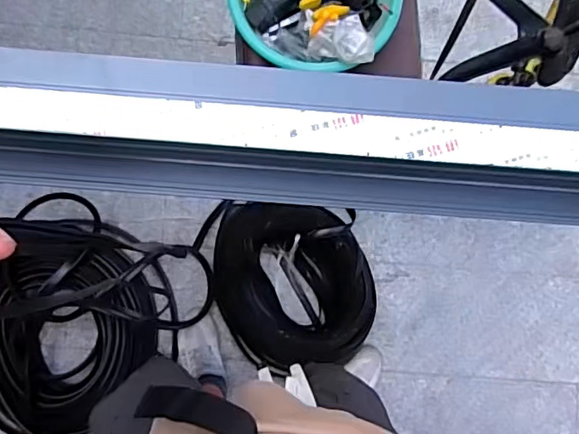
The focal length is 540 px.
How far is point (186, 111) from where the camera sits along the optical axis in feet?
1.070

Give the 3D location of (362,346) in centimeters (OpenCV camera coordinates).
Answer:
(19.5, 35.0, 144.5)

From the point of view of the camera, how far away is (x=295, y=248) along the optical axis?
1.428 m

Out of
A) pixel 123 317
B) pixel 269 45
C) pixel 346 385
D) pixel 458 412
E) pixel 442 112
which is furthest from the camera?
pixel 458 412

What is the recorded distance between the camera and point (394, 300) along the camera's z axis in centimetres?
149.9

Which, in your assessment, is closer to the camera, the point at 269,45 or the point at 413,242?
the point at 269,45

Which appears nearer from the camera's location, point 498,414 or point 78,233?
point 78,233

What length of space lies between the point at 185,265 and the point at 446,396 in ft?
2.652

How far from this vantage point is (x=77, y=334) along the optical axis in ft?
4.719

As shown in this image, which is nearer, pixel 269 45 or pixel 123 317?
pixel 269 45

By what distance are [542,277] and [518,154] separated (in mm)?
1360

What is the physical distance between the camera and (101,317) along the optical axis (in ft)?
4.502

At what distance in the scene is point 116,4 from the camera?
5.094ft

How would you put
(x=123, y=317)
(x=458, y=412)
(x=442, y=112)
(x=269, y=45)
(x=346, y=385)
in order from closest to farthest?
(x=442, y=112) < (x=346, y=385) < (x=269, y=45) < (x=123, y=317) < (x=458, y=412)

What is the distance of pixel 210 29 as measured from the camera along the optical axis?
5.096 feet

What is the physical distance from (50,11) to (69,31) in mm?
86

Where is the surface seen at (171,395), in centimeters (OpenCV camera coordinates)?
(-10.3, 15.6, 46.3)

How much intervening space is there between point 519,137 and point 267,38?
0.769 meters

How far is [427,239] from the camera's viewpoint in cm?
153.0

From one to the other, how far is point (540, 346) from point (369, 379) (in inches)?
20.27

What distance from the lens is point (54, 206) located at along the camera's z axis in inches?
56.35

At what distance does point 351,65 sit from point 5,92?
0.728 metres

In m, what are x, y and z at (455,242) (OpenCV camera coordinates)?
(0.471, 0.074, 1.530)
